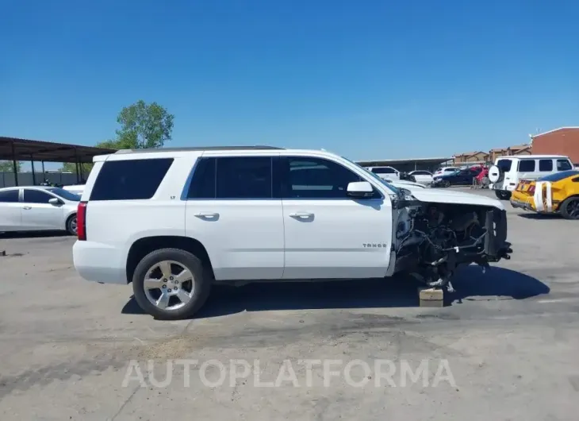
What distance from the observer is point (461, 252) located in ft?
20.6

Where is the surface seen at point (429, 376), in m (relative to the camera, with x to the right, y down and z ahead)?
(1.20, 1.43, 4.18)

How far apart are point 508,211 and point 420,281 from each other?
12872 mm

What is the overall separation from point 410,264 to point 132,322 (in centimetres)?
345

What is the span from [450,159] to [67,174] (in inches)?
1977

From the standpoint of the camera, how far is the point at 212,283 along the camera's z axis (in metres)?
5.99

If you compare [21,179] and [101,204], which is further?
[21,179]

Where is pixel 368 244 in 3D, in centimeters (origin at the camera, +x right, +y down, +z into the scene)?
(93, 40, 573)

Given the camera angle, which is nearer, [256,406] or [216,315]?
[256,406]

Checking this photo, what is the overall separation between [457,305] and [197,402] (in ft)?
12.0

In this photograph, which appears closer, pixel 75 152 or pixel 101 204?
pixel 101 204

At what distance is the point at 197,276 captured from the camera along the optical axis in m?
5.72

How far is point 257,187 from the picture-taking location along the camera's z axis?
5824mm

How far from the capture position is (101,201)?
19.0 feet

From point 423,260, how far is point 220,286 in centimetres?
309

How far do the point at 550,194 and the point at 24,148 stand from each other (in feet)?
86.6

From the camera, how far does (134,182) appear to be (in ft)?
19.2

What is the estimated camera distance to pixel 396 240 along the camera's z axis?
5855 millimetres

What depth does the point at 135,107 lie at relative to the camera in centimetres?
6047

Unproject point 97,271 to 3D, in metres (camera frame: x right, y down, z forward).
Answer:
(-2.27, 0.72, 5.75)

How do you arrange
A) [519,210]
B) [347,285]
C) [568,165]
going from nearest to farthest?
[347,285]
[519,210]
[568,165]

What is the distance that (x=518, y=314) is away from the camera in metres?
5.79

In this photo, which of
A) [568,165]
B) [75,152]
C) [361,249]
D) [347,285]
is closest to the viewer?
[361,249]
